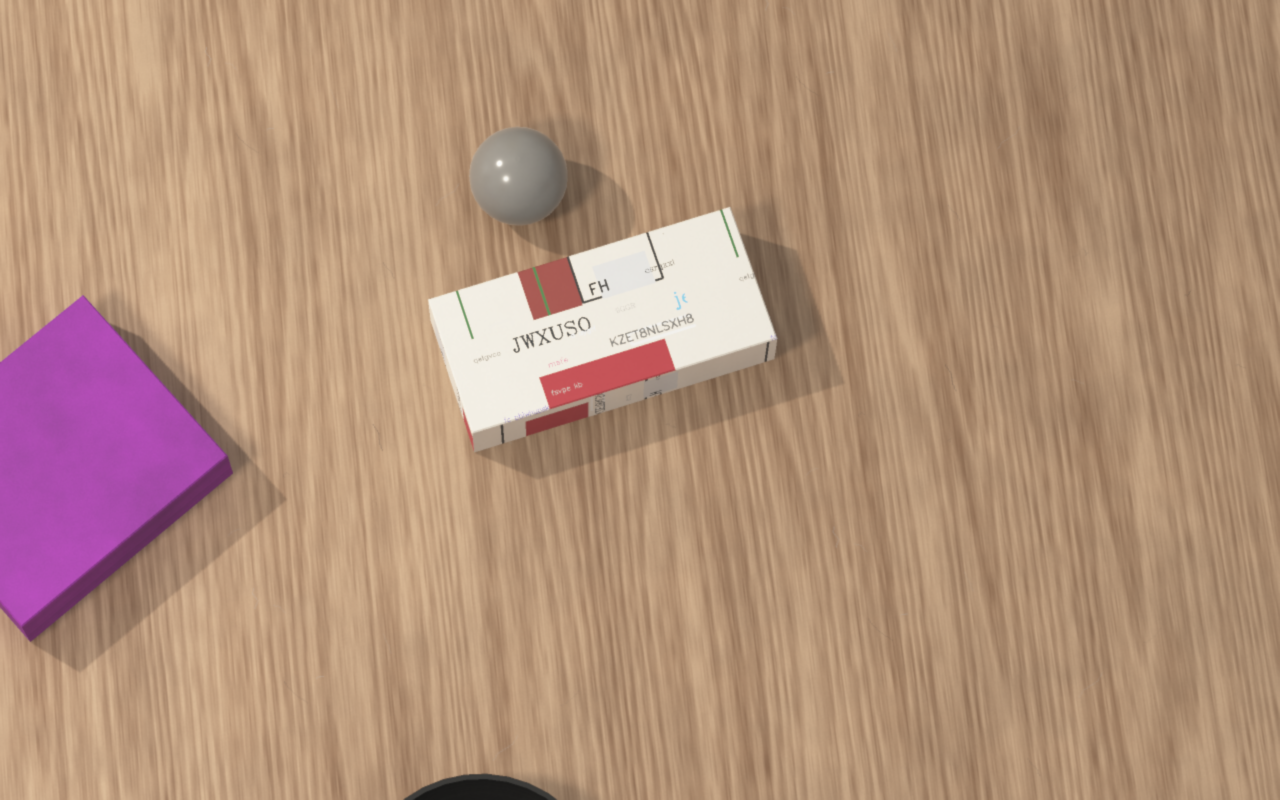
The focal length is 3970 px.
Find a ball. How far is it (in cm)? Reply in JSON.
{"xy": [518, 176], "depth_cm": 225.9}
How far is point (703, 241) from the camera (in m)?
2.265
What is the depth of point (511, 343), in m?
2.245
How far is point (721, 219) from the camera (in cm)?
226.9
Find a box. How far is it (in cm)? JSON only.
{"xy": [602, 329], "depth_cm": 224.9}
